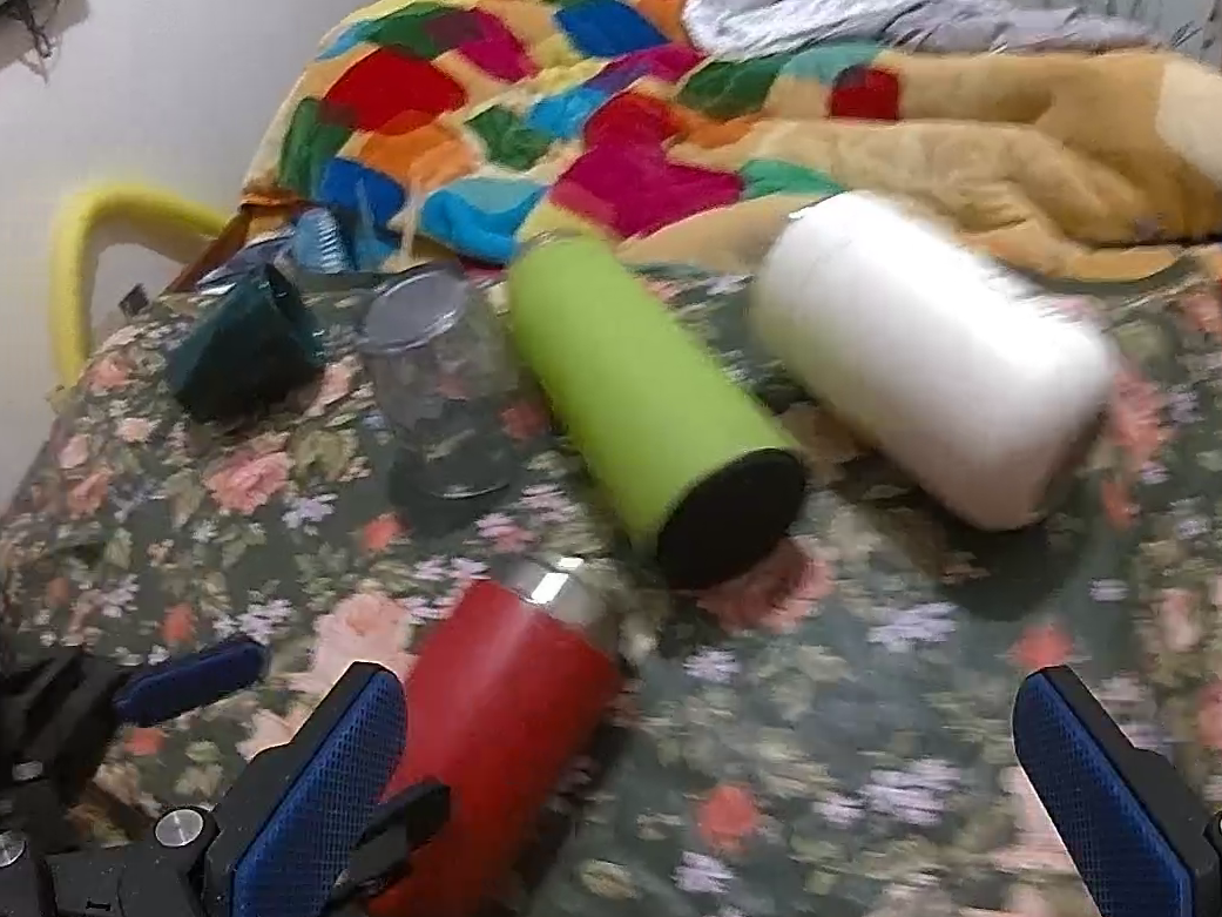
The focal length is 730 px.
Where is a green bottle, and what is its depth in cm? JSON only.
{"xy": [648, 424], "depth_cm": 24.8}
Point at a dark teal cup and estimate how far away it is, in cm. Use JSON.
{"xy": [237, 354], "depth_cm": 33.9}
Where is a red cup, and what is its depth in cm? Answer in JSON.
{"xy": [501, 729], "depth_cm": 19.6}
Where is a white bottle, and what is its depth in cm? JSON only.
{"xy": [931, 365], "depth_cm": 23.6}
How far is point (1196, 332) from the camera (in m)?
0.381
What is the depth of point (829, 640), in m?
0.255
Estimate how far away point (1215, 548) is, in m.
0.318
